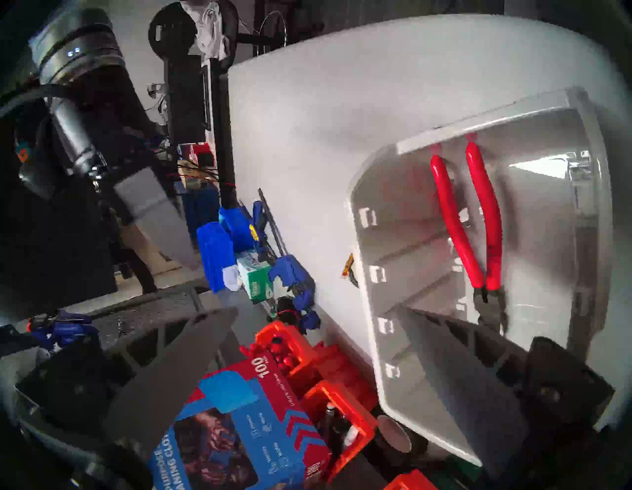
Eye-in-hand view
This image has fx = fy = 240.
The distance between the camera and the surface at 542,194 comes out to 6.5 inches.
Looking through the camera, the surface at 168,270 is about 39.4 inches away.
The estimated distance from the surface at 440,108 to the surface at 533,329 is 9.0 inches.
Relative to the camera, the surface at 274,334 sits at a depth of 16.9 inches.
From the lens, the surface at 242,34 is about 55.8 inches away.
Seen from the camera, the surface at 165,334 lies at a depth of 2.9 inches.
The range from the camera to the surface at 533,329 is 7.5 inches.
